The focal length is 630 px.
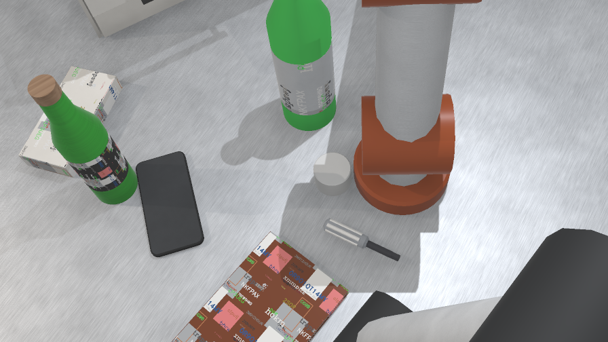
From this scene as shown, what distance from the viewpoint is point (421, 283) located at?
2.511 ft

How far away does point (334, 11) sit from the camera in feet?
3.22

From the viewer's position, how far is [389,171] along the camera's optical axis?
736 mm

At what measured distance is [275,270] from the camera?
77.7cm

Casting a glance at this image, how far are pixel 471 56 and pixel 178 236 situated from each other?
49.1 centimetres

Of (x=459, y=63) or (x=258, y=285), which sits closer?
(x=258, y=285)

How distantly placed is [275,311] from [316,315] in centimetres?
4.9

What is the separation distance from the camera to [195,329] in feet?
2.46

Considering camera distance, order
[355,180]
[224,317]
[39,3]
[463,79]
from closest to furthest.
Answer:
1. [224,317]
2. [355,180]
3. [463,79]
4. [39,3]

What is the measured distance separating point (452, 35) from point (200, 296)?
0.53 meters

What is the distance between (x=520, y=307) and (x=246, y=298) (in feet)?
1.73

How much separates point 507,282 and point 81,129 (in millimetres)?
534

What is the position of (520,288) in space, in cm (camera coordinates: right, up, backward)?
(9.7, -5.2, -28.2)

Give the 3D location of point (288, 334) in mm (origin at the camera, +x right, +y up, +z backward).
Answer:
(-19, -192, -738)

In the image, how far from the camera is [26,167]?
0.89 meters

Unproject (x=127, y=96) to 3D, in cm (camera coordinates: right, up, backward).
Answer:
(-26.4, 11.1, -93.6)

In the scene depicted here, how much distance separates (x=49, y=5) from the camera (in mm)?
1038

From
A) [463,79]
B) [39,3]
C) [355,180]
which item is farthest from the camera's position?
[39,3]

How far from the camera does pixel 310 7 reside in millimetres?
698

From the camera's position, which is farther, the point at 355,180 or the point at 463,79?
the point at 463,79

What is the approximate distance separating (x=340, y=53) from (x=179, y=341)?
18.58 inches

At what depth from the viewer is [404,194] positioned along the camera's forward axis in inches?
30.91

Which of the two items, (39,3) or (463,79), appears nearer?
(463,79)
